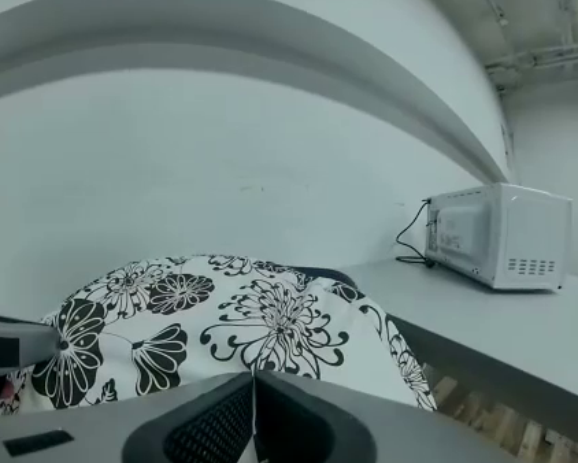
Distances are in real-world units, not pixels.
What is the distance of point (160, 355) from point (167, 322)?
26mm

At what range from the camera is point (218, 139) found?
1.546 feet

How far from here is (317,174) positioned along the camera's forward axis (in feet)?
2.027

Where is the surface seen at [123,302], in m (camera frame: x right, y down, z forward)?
(-0.134, 0.053, 0.130)

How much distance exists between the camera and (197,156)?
1.471 ft

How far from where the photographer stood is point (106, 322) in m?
0.114

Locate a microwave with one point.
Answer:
[500,239]

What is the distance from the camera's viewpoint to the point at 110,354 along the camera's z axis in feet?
0.317

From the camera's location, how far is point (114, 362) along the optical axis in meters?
0.093

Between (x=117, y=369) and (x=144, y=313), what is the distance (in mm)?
47

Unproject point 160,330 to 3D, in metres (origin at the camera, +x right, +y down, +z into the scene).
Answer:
(-0.090, 0.068, 0.117)

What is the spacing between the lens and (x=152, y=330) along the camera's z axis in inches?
4.57

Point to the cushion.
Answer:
(232, 311)

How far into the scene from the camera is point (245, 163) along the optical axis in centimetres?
50.8

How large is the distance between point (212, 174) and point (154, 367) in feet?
1.448
